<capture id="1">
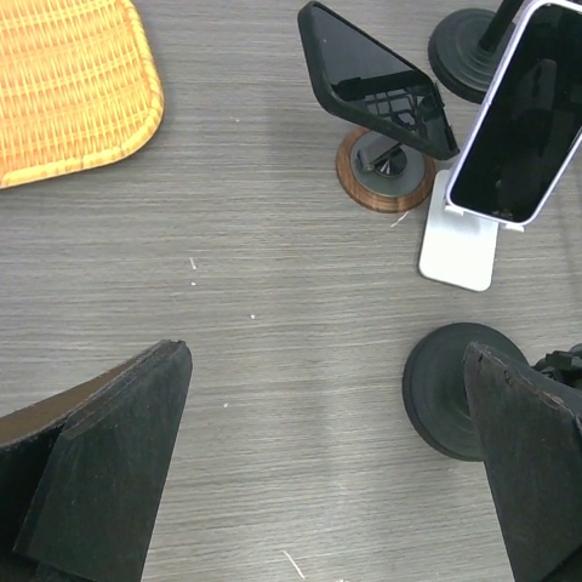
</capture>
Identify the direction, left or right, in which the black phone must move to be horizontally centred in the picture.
Left
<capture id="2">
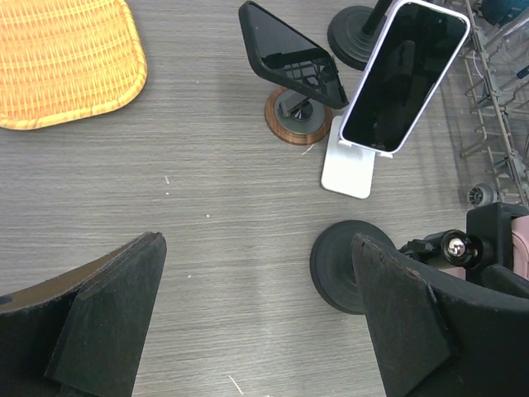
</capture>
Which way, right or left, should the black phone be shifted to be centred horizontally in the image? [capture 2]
Left
